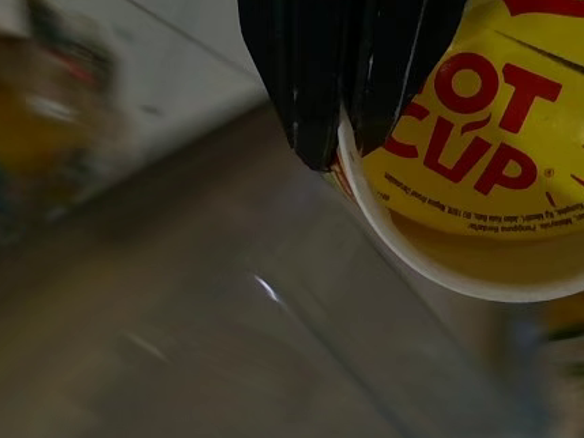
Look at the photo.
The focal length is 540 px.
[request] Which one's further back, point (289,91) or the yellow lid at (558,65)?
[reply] the yellow lid at (558,65)
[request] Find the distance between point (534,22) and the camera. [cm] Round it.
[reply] ~11 cm
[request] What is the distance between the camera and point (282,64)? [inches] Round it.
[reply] ~3 in
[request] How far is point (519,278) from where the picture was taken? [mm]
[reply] ~104 mm
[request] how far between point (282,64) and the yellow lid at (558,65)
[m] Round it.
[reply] ~0.06 m
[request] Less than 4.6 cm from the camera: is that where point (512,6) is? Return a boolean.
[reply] false
